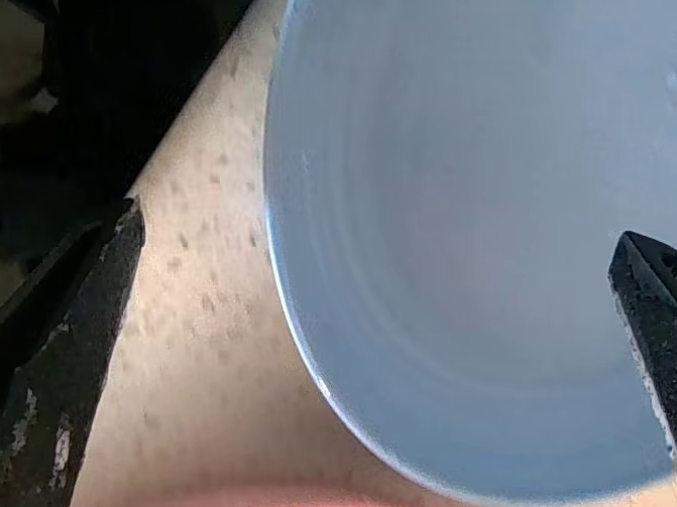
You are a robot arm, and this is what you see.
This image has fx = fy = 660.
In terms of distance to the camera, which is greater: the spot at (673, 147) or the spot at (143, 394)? The spot at (673, 147)
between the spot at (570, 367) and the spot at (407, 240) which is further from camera The spot at (570, 367)
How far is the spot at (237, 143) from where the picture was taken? 137 millimetres
